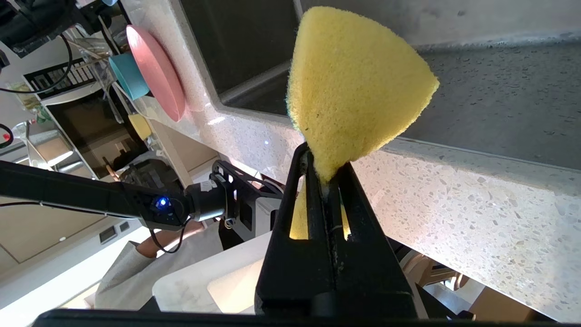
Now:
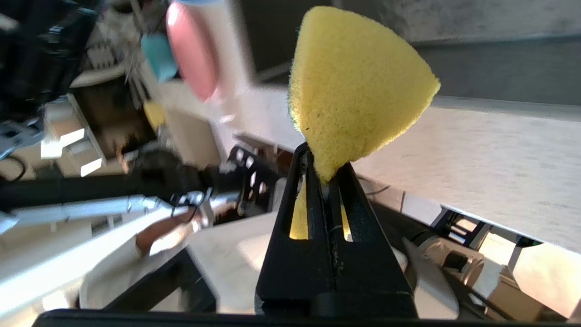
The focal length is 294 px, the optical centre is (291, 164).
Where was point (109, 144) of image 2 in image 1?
[97, 158]
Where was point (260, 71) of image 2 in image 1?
[221, 93]
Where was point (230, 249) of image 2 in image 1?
[199, 293]
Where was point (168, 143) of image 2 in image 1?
[158, 153]
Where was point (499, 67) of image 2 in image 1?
[456, 91]
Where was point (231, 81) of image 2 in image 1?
[198, 102]
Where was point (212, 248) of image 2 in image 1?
[179, 295]
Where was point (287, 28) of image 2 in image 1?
[248, 43]
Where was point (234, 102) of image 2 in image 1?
[205, 123]
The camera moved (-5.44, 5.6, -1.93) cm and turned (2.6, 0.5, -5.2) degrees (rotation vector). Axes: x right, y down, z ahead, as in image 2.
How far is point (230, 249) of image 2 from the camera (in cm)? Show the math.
Same point in image 1: (199, 293)
Lens distortion: small
Corrected for the turn = (199, 293) rotated by (-2.6, -0.5, 5.2) degrees = (182, 300)
Disparity in y = 300 - 249 = 51 px
Pixels from centre = 300 - 164 = 136 px
Depth = (focal length × move down - pixels from centre × move ahead) / disparity = (294 × 5.6 - 136 × (-1.93)) / 51 = (1646.4 - (-262.48)) / 51 = 1908.88 / 51 = 37.4 cm
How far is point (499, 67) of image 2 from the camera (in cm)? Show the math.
Same point in image 1: (456, 91)
Lens distortion: small
Corrected for the turn = (456, 91) rotated by (-2.6, -0.5, 5.2) degrees = (456, 120)
Disparity in y = 120 - 67 = 53 px
Pixels from centre = 120 - 164 = -44 px
Depth = (focal length × move down - pixels from centre × move ahead) / disparity = (294 × 5.6 - (-44) × (-1.93)) / 53 = (1646.4 - 84.92) / 53 = 1561.48 / 53 = 29.5 cm
